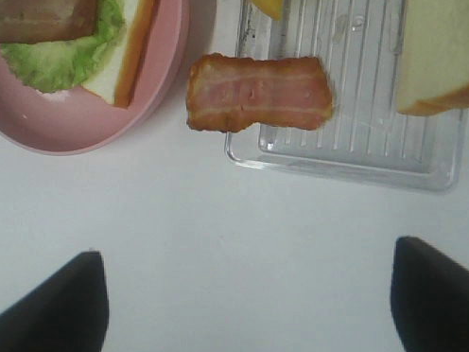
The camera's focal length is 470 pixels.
Assuming the axes x right, y up, z backward, what is the location of the bacon strip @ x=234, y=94 in cm relative to the camera? Answer: (-0.3, 3.5, -26.9)
